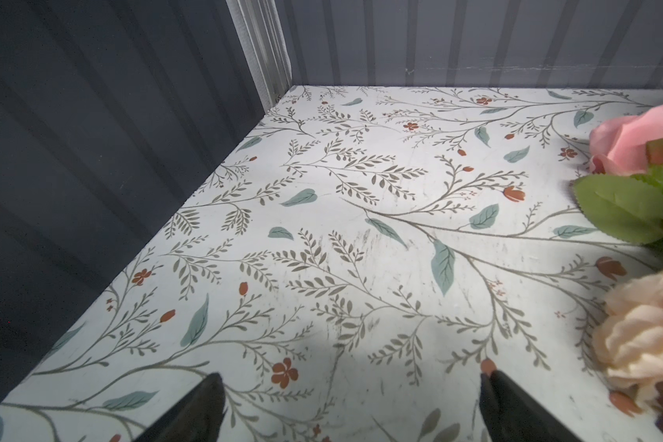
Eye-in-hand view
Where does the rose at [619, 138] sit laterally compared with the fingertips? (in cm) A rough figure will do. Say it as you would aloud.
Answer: eighteen centimetres right
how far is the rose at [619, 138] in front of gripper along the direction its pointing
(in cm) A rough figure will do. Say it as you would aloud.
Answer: thirteen centimetres
